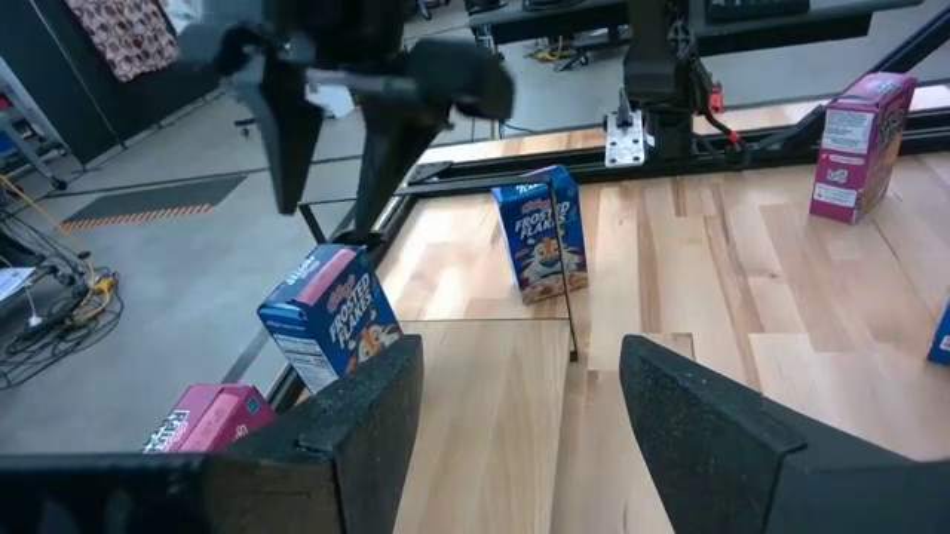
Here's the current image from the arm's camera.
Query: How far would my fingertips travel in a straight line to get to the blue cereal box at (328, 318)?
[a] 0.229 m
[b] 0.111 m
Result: [a]
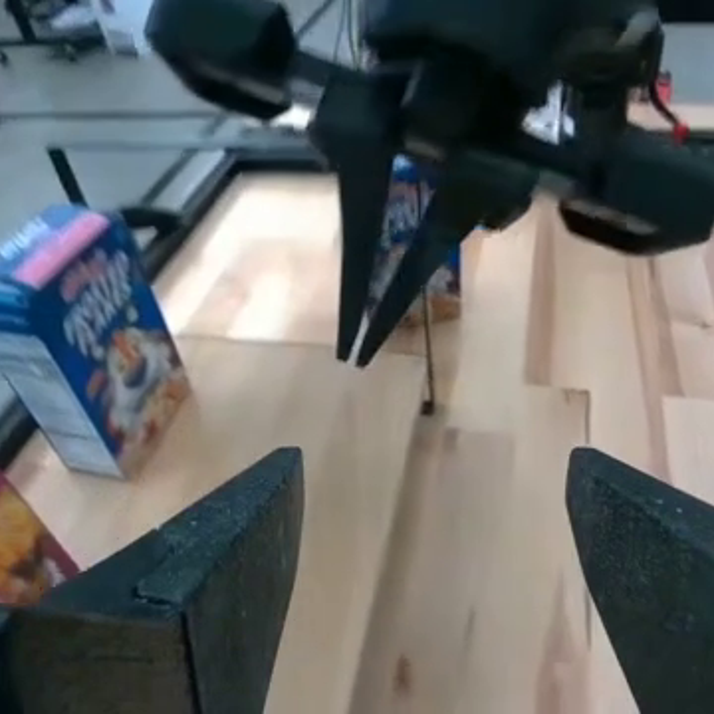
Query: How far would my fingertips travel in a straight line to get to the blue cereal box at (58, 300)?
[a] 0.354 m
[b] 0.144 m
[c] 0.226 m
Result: [c]
